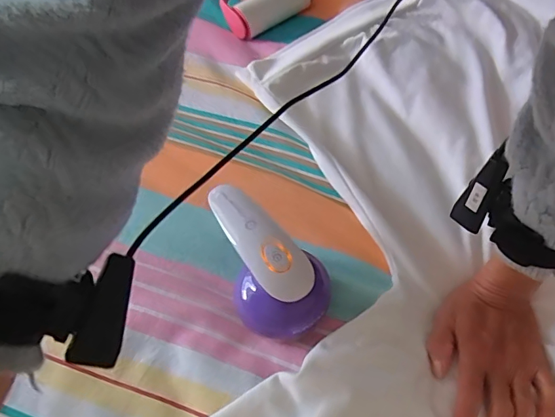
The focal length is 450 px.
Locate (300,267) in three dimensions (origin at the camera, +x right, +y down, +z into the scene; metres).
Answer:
(0.019, 0.045, 0.346)

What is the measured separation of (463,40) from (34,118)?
48.6cm

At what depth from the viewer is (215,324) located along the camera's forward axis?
15.21 inches

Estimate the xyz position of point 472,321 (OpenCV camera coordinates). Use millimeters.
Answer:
(166, 96, 365)

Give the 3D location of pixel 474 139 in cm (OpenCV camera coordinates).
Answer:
(21.0, -7.3, 45.7)

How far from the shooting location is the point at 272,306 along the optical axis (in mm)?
381

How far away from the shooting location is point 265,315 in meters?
0.380

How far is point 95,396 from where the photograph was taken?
375mm

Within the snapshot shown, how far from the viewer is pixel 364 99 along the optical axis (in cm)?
51.3

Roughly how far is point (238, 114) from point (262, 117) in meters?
0.030

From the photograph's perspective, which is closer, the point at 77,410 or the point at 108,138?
the point at 108,138

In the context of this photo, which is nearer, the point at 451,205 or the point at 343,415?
the point at 343,415

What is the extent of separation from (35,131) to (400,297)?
0.984 ft

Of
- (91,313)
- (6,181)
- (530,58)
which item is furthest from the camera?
(530,58)

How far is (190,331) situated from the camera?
393 millimetres

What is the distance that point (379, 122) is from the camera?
1.616ft

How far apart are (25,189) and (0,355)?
86 millimetres

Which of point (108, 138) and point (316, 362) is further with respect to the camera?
point (316, 362)

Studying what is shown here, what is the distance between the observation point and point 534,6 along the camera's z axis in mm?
560

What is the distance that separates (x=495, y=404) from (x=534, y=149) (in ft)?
0.646

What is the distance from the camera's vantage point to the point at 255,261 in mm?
350

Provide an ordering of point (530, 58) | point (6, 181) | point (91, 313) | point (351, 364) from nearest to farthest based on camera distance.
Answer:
1. point (6, 181)
2. point (91, 313)
3. point (351, 364)
4. point (530, 58)

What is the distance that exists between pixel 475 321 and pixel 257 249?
0.635ft
